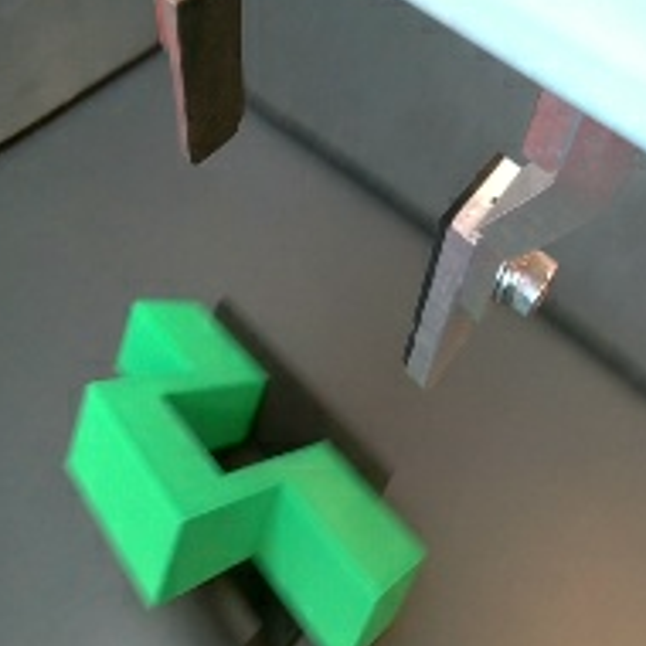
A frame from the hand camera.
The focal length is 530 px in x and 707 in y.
Find the depth of the surface at (362, 79).
around 40 cm

Which of the surface at (487, 222) and the surface at (348, 154) is at the front, depth-wise?
the surface at (487, 222)

What's the straight distance from the surface at (362, 79) over to the surface at (487, 222)?
around 32 cm

Figure out the depth difference between the surface at (83, 45) and the closer surface at (545, 351)
around 14 cm

Length of the straight line joining the surface at (134, 634) and the surface at (545, 351)?
around 26 cm

Distance from camera to the surface at (243, 610): does it exceed 10 cm?
yes

